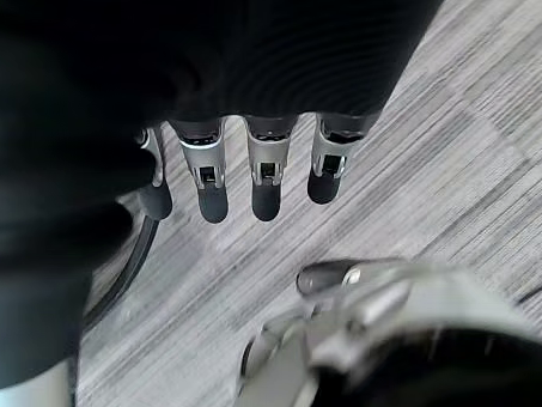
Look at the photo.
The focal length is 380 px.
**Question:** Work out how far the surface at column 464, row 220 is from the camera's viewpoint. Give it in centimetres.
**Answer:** 59.1

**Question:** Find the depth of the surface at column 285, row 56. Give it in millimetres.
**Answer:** 67

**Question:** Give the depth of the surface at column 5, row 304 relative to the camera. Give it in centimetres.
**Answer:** 5.0

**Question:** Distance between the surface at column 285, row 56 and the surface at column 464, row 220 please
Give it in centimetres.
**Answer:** 60.3

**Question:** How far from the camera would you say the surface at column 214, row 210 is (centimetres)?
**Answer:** 21.3

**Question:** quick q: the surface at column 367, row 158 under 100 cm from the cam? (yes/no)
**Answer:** Yes.

